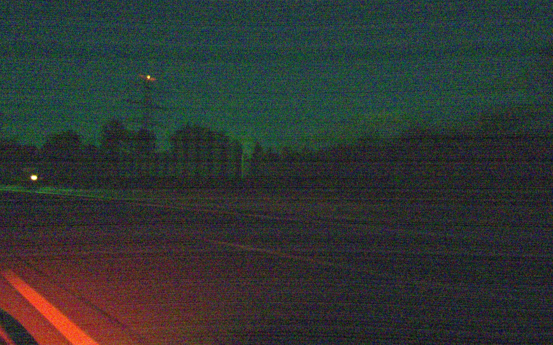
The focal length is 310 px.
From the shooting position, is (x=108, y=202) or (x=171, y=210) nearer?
(x=171, y=210)

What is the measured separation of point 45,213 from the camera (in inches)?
503

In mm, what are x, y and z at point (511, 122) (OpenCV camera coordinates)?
(19572, -4052, 26971)

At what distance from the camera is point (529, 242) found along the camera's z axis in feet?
20.7

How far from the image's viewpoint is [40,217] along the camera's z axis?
38.1ft

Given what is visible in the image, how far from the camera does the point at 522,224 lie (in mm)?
7341

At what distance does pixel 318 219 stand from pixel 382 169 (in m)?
24.5

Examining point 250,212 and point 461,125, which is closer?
point 250,212

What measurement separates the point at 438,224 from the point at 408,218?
747 millimetres

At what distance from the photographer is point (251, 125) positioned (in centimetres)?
4144

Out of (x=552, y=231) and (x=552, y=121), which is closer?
(x=552, y=231)

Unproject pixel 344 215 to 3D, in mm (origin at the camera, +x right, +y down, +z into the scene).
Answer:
(2134, 1335, 10071)

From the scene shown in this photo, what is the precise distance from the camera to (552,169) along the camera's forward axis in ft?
78.8

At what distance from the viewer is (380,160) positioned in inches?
1293

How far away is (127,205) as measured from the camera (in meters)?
15.6

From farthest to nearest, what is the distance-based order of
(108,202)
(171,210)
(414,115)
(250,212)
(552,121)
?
1. (414,115)
2. (552,121)
3. (108,202)
4. (171,210)
5. (250,212)

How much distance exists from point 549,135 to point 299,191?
23.6 m

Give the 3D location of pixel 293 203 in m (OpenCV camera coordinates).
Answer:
(0.60, 1.10, 11.49)

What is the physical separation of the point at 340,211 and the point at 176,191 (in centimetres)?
959

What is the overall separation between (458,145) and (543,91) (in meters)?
7.32

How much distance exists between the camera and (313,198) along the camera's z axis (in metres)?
11.0

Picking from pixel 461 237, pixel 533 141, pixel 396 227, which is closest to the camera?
pixel 461 237

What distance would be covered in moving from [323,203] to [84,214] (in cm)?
938
